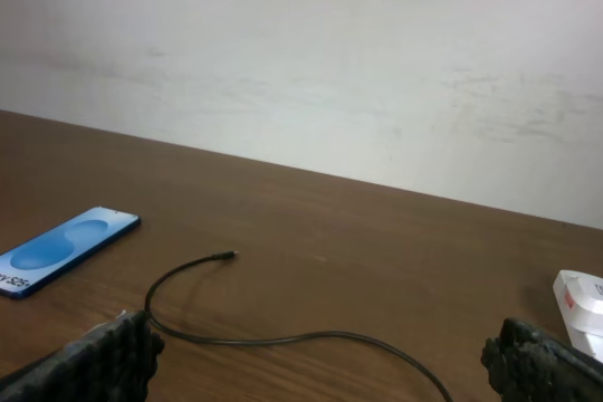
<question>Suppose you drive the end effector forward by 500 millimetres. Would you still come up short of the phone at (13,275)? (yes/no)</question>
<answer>No.</answer>
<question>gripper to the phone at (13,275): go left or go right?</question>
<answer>Left.</answer>
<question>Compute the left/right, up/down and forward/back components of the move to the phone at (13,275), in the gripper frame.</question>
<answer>309 millimetres to the left, 143 millimetres down, 216 millimetres forward.</answer>
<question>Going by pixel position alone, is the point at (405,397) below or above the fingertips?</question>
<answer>Below.</answer>
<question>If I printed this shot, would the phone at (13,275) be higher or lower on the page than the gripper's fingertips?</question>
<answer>Higher.</answer>
